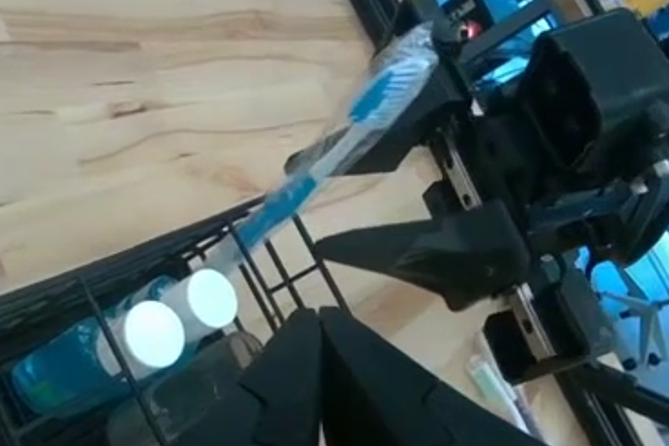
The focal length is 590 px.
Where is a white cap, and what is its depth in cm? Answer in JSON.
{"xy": [202, 298], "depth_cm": 21.1}
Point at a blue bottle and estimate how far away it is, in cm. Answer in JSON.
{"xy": [60, 378], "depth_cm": 21.8}
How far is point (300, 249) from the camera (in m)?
0.416
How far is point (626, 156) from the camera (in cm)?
22.5
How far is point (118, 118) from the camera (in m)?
0.356
